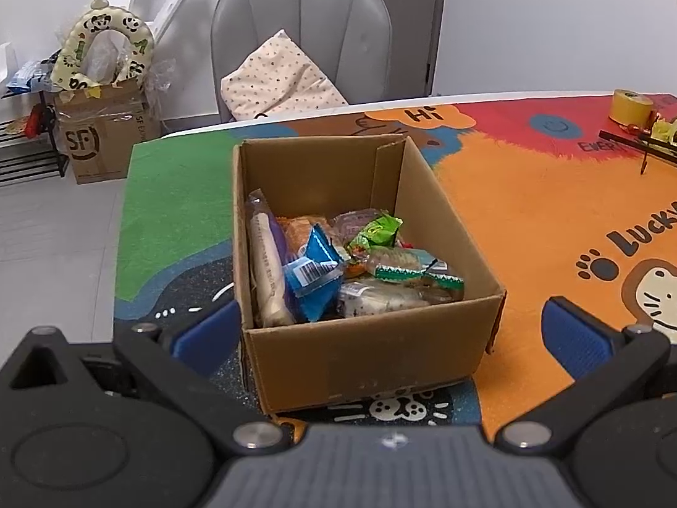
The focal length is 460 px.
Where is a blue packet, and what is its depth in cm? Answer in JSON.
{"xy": [313, 275], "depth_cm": 31.0}
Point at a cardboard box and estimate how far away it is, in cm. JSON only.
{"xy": [420, 348], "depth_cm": 26.7}
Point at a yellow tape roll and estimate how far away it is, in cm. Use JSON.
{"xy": [629, 108], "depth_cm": 75.5}
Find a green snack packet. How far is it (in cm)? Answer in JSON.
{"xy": [378, 234], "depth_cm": 37.7}
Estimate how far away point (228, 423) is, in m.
0.06
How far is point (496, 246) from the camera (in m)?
0.46
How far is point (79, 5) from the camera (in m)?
1.51
